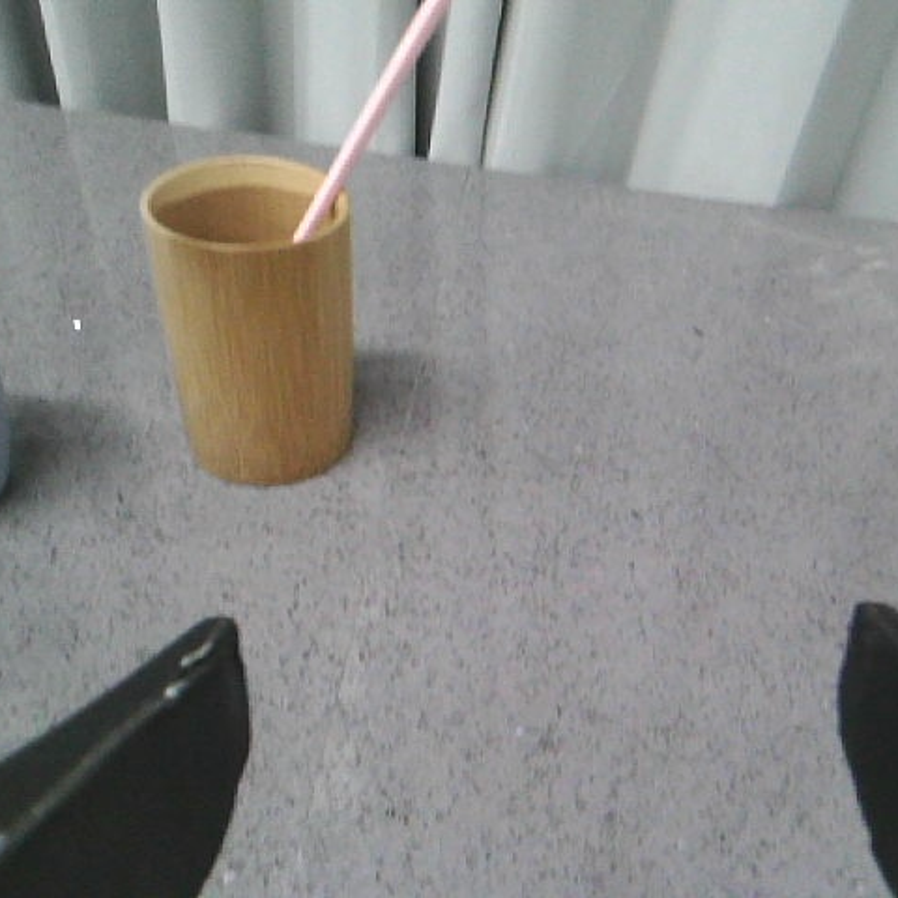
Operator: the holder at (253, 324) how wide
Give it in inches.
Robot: 3.0 in.
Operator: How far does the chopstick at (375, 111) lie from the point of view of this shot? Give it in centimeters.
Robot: 38.4 cm.
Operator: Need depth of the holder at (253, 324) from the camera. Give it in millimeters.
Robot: 374 mm.
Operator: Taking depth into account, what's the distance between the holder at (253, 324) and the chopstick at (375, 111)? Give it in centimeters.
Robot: 10.2 cm.
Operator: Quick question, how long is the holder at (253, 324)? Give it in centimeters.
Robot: 14.7 cm.
